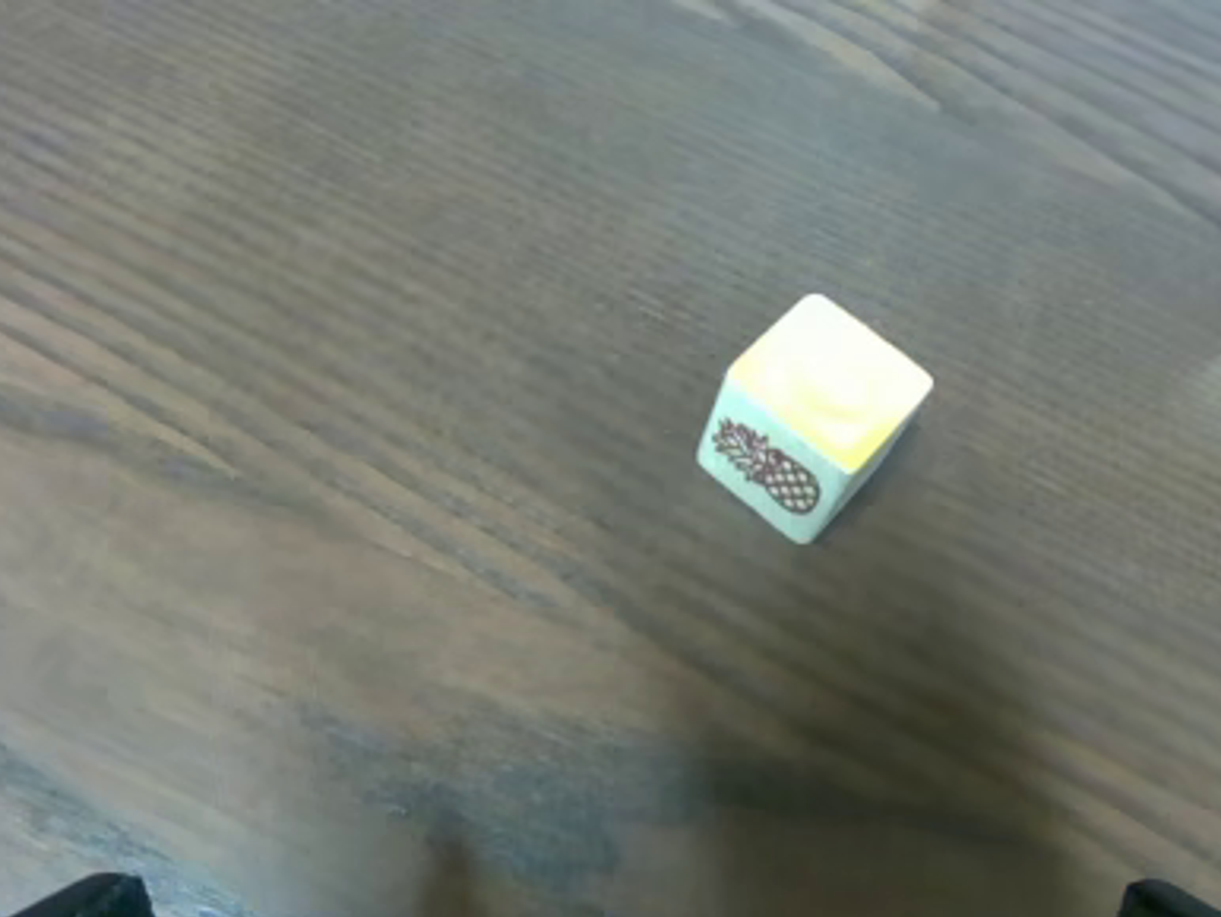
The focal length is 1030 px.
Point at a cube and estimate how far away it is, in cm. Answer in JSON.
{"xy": [820, 396], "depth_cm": 18.3}
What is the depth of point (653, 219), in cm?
23.8
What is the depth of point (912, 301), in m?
0.24
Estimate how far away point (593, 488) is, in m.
0.20
